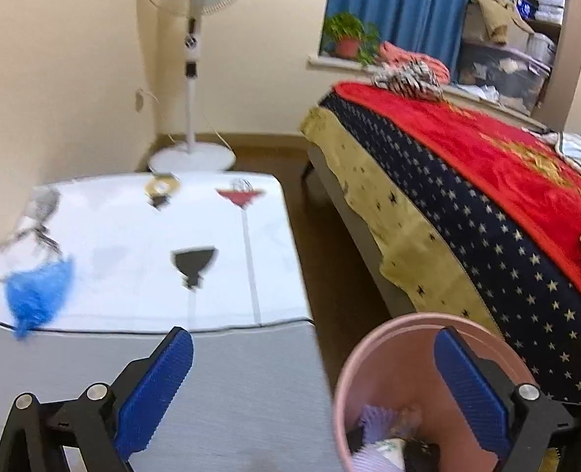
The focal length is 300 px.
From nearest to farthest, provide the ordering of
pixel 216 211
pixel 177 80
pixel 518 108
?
pixel 216 211
pixel 177 80
pixel 518 108

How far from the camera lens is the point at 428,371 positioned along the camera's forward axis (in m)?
0.341

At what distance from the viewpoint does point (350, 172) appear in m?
0.750

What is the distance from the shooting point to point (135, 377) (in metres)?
0.076

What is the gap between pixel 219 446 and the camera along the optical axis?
18.8 centimetres

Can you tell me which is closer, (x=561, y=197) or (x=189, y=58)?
(x=561, y=197)

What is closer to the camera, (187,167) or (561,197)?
(561,197)

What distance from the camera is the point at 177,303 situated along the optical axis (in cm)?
29.9

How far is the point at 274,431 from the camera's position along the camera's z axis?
0.667 ft

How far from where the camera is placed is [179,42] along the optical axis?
113.6 cm

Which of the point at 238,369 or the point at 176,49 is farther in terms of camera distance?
the point at 176,49

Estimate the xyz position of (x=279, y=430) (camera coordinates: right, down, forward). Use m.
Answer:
(-0.011, 0.153, 0.205)

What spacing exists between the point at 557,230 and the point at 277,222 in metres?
0.379

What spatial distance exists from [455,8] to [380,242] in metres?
2.308

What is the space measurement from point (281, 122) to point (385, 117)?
969 mm

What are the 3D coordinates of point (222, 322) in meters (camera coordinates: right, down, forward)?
(-0.068, 0.085, 0.285)

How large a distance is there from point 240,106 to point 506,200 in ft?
4.372

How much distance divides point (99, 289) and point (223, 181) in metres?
0.270

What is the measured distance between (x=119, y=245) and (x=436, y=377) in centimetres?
46.0

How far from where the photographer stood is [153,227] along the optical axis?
393 millimetres

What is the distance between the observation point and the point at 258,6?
108.6cm

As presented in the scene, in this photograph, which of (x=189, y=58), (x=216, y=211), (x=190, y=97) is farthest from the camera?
(x=190, y=97)

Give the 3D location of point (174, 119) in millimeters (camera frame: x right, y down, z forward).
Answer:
(-591, -581, 1362)
